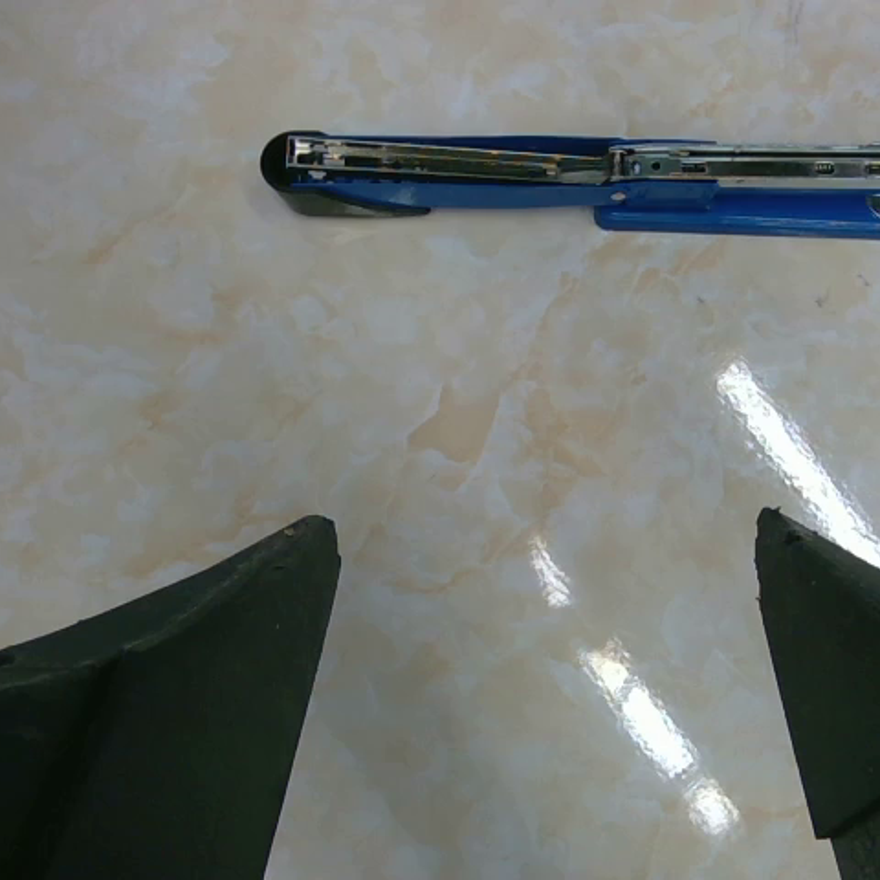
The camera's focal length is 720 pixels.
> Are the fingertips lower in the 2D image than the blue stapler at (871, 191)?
Yes
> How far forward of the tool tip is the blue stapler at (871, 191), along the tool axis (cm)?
About 19.9 centimetres
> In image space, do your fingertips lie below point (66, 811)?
No
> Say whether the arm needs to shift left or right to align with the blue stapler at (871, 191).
Right
